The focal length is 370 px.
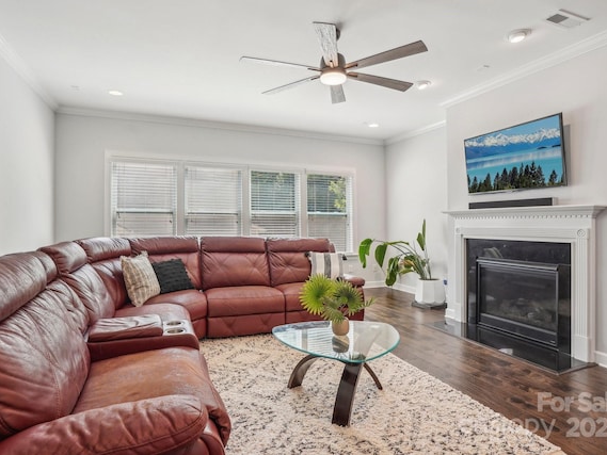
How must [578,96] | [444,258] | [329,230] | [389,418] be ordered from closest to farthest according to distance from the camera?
[389,418], [578,96], [444,258], [329,230]

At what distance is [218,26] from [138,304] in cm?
245

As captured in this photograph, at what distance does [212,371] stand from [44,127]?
11.9 feet

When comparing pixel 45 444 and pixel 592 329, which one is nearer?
pixel 45 444

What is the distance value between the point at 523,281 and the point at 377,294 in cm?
257

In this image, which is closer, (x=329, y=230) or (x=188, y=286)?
(x=188, y=286)

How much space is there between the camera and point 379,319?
4.46 metres

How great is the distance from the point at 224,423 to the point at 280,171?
4.94 meters

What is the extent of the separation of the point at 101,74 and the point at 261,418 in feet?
11.9

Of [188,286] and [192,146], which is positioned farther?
[192,146]

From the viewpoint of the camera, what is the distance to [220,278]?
4.12 meters

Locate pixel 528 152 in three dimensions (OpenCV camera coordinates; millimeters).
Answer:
(2169, -719, 3513)

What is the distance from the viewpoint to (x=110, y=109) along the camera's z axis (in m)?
4.94

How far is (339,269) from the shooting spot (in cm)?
442

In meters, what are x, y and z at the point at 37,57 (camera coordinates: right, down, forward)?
(-2.45, -1.57, 3.40)

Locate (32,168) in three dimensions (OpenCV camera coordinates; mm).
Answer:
(-2890, -626, 3932)

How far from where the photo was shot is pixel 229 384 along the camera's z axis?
2.63m

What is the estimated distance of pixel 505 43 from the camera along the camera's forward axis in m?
3.10

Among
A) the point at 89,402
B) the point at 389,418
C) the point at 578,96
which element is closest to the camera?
the point at 89,402

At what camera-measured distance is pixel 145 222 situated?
5275mm

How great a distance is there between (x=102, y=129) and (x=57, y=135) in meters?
0.55

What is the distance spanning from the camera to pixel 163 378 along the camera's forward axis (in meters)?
1.58

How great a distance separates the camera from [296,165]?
6.10 metres
